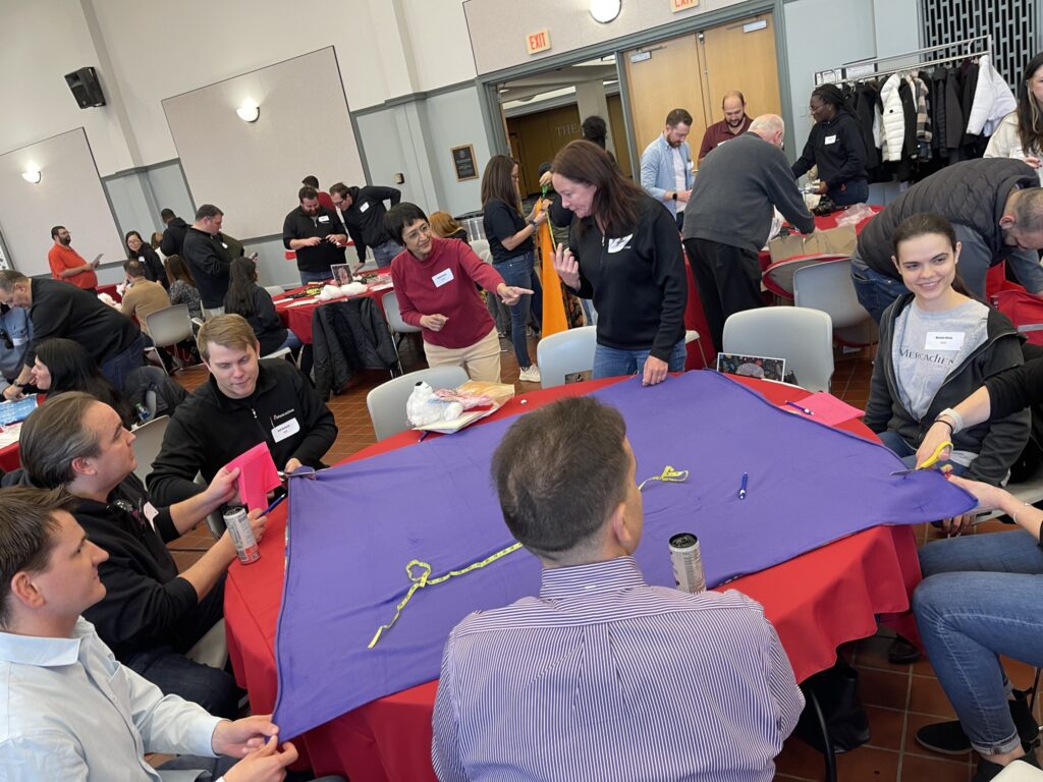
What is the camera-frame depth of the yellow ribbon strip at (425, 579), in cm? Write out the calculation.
Edge pixels: (367, 646), (519, 542)
Real size across the line of sight ≈ 42.9 cm
Apparent size = √((519 - 367)² + (646 - 542)²) = 184 px
Focal length ≈ 710 px
Distance = focal length × real size / apparent size = 710 × 42.9 / 184 = 165.5 cm
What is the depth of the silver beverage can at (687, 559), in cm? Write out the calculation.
Edge pixels: (681, 532), (692, 593)
Real size across the line of sight ≈ 11.8 cm
Apparent size = √((692 - 681)² + (593 - 532)²) = 62 px
Distance = focal length × real size / apparent size = 710 × 11.8 / 62 = 135.1 cm
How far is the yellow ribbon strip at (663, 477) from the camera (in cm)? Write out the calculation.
Edge pixels: (639, 484), (689, 474)
Real size across the line of sight ≈ 13.5 cm
Apparent size = √((689 - 639)² + (484 - 474)²) = 51 px
Distance = focal length × real size / apparent size = 710 × 13.5 / 51 = 187.9 cm
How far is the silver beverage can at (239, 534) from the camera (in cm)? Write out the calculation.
Edge pixels: (231, 504), (250, 563)
Real size across the line of sight ≈ 16.5 cm
Apparent size = √((250 - 231)² + (563 - 504)²) = 62 px
Distance = focal length × real size / apparent size = 710 × 16.5 / 62 = 189.0 cm
